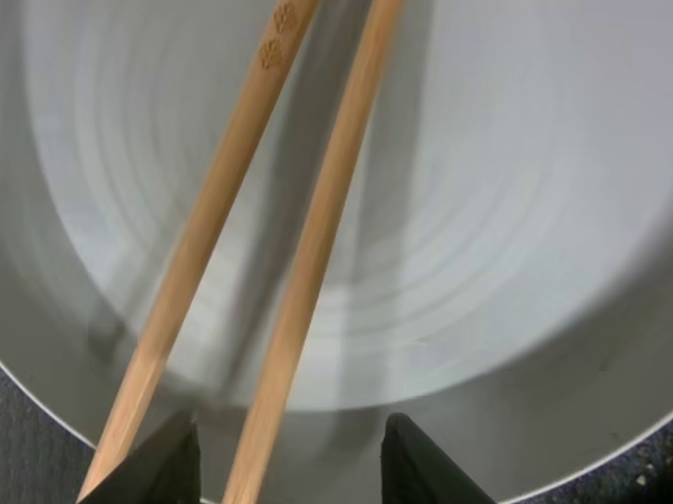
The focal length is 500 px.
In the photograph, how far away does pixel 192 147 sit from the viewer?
116 mm

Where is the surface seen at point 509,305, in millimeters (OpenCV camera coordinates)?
(40, 12, 122)

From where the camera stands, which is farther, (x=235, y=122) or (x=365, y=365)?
(x=365, y=365)

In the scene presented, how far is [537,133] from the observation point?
11.2 centimetres

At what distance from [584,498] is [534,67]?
10.9 cm

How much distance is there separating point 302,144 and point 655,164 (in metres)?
0.07

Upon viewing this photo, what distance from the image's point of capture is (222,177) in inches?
4.04

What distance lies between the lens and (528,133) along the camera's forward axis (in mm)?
112

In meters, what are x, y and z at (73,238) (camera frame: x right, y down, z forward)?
(-0.068, -0.003, 0.124)

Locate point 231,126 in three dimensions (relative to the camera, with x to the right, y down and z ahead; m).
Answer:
(-0.022, -0.026, 0.102)

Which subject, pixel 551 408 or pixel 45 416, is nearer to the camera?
pixel 551 408

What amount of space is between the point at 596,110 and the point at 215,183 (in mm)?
80

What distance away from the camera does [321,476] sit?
12.5 cm

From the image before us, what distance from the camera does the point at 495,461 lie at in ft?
0.39

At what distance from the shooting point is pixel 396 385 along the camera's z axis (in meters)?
0.13

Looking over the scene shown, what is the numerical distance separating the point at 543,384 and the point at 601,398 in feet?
0.04

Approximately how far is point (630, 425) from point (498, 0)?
91mm

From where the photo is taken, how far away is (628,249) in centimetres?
11.7

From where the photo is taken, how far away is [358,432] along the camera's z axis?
5.10 inches

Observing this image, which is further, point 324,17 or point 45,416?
point 45,416

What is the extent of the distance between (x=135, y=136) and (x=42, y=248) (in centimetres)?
3.9
